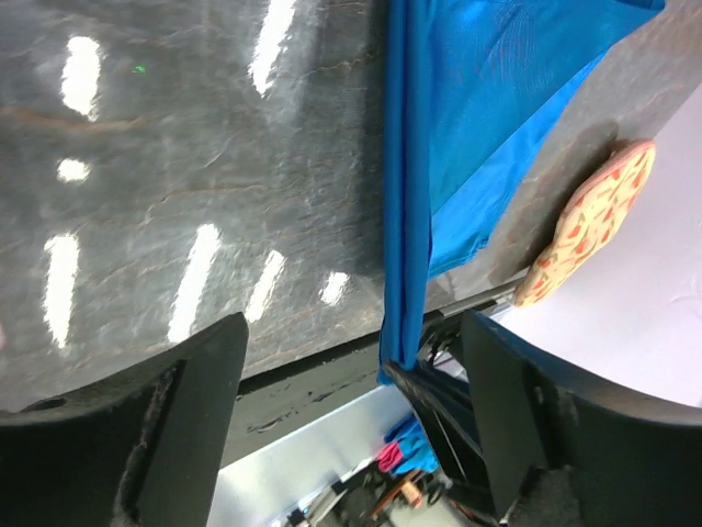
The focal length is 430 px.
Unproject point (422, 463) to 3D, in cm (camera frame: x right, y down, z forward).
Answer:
(15.5, 47.0, 101.5)

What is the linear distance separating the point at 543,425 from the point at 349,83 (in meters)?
0.153

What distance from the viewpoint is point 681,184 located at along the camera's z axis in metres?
0.658

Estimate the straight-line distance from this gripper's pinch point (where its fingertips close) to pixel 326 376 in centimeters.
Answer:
27.7

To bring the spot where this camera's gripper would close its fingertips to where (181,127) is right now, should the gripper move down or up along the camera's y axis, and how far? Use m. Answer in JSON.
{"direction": "up", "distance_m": 0.066}

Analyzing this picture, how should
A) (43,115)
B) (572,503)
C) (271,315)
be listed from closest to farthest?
1. (572,503)
2. (43,115)
3. (271,315)

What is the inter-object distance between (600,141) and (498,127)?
0.280 meters

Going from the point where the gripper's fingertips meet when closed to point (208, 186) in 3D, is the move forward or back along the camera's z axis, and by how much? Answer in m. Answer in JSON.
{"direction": "forward", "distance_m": 0.023}

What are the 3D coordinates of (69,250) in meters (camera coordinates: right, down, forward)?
(-0.102, -0.005, 0.151)

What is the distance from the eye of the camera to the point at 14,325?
0.515ft

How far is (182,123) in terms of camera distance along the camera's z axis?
0.147m

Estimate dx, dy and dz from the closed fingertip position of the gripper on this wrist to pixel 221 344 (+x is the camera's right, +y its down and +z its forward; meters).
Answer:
(-0.036, 0.003, -0.031)

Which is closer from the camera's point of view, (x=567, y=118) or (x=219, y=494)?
(x=567, y=118)

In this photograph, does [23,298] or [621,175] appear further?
[621,175]

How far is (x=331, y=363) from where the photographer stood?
15.86 inches

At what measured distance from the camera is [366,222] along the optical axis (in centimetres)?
27.1

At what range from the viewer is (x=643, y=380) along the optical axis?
73.3 cm

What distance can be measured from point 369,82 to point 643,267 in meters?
0.708

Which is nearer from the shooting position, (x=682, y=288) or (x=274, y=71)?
(x=274, y=71)

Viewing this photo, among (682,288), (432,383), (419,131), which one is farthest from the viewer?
(682,288)

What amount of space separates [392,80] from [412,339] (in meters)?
0.133

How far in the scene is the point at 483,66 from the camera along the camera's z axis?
23.2cm

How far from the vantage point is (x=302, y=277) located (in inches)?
10.46

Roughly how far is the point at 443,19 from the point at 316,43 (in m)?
0.069

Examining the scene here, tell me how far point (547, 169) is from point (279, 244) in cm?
32.0

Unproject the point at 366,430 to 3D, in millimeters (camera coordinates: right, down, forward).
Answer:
(16, 277, 718)

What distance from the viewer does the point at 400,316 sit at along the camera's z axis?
22.9 centimetres
